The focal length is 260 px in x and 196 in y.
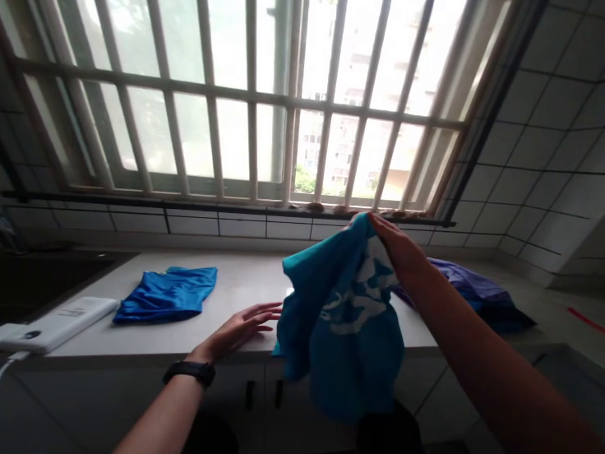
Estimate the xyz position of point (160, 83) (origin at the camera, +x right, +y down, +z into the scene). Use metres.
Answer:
(-0.321, -0.427, 0.719)

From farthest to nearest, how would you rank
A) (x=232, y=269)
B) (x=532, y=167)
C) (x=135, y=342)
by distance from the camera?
(x=532, y=167) > (x=232, y=269) > (x=135, y=342)

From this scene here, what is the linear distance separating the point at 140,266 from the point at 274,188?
1.557 feet

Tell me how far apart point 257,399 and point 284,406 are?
65mm

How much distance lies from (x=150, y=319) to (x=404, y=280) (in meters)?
0.49

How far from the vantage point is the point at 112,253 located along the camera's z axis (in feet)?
2.62

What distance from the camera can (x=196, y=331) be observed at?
520 millimetres

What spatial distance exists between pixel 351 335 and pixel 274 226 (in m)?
0.62

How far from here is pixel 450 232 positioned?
92.9cm

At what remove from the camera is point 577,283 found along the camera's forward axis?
0.73 meters

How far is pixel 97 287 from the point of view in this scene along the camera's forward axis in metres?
0.59

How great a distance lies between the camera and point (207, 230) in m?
0.88

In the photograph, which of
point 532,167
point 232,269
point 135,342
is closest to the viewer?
point 135,342

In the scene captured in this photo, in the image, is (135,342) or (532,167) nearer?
(135,342)

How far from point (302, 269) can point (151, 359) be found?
0.51 meters

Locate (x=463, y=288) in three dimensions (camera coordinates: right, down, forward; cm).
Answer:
(36.7, 18.3, 53.7)

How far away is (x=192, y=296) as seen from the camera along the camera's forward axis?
1.758ft

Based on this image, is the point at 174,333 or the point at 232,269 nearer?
the point at 174,333

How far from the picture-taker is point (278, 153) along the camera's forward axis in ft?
3.04

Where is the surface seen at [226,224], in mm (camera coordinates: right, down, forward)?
(-242, -6, 876)

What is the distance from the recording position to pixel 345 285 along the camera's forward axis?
10.80 inches

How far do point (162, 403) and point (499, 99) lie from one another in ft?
3.63
